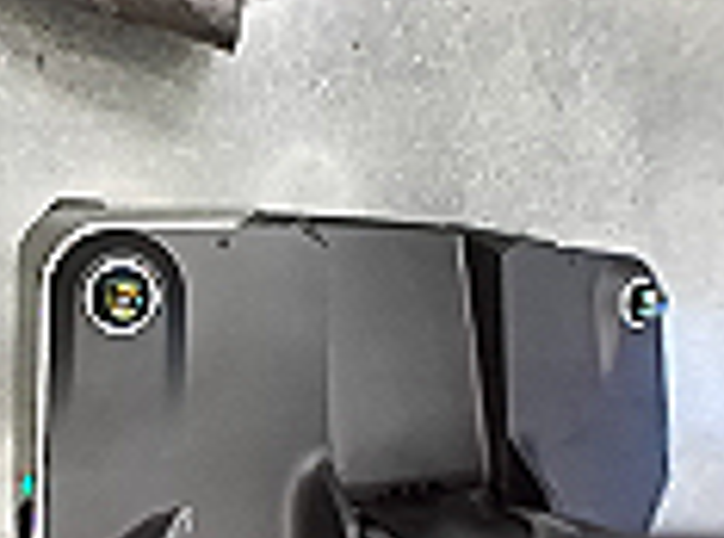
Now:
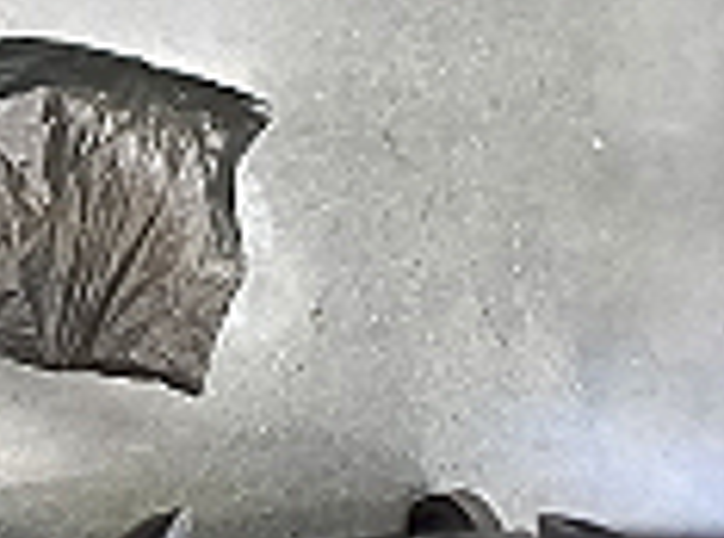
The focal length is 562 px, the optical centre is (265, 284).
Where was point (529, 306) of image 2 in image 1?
[584, 67]
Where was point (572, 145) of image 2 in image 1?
out of view
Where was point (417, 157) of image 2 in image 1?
out of view
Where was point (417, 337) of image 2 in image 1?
[463, 84]
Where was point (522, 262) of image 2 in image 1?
[580, 19]
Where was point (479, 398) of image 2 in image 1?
[528, 157]
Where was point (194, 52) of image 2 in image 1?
out of view
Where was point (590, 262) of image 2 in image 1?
[658, 28]
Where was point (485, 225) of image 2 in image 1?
out of view
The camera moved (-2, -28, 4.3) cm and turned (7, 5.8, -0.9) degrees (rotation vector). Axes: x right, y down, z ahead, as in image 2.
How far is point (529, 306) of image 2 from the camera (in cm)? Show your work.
In image 1: (584, 67)
Lens distortion: small
Corrected for the turn = (584, 67) rotated by (-7, -5.8, 0.9) degrees = (505, 155)
Shift in y = 155 − 306 = -151 px
Pixels from centre = 155 − 284 = -129 px
Depth = (focal length × move down − pixels from centre × move ahead) ÷ shift = (562 × (-28) − (-129) × 4.3) ÷ (-151) = (-15736 − (-554.7)) ÷ (-151) = -15181.3 ÷ (-151) = 100.5 cm
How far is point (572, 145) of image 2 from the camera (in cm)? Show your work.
In image 1: out of view, so can't triangulate
Estimated depth ≈ 105.9 cm
